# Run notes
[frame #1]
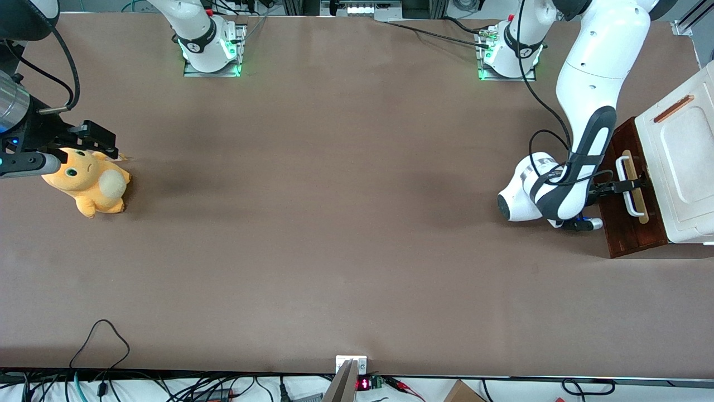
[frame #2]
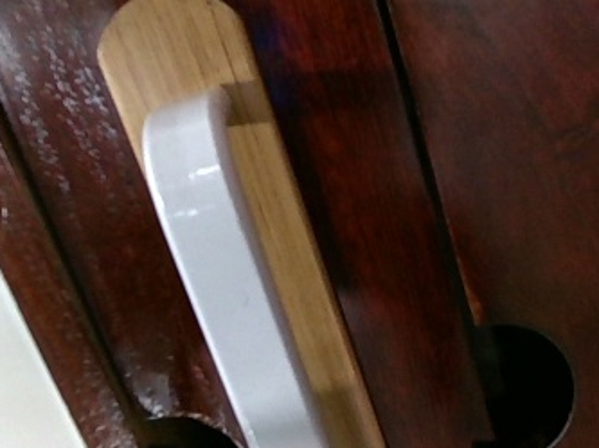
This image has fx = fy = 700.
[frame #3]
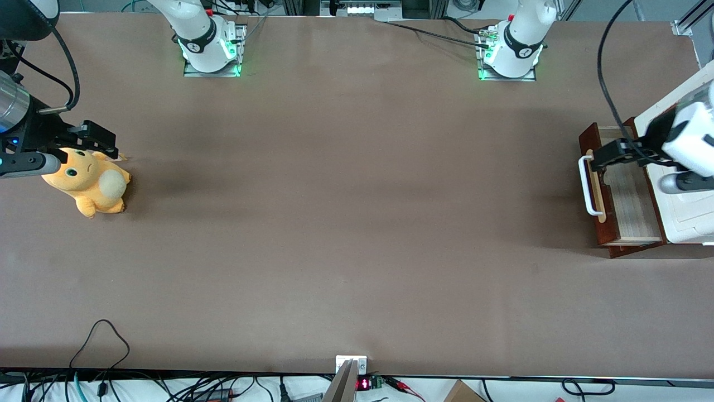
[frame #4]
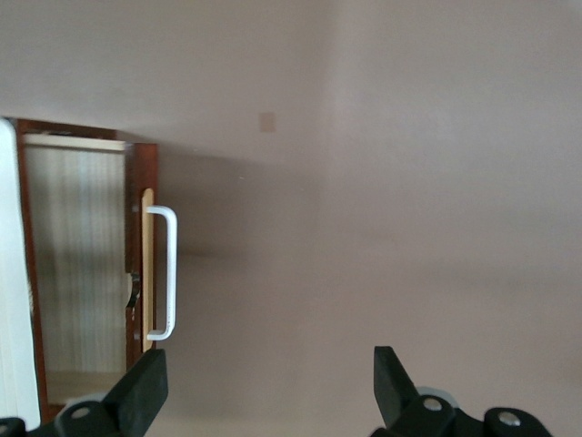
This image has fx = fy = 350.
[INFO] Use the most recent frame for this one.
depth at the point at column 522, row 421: 9.0 cm
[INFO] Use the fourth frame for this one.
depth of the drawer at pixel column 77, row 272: 45.1 cm
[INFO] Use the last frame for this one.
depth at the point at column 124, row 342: 47.5 cm
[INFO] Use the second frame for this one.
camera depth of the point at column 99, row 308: 16.5 cm
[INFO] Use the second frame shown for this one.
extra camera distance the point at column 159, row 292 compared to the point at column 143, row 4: 2.2 cm
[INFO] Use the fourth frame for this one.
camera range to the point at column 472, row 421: 10.3 cm
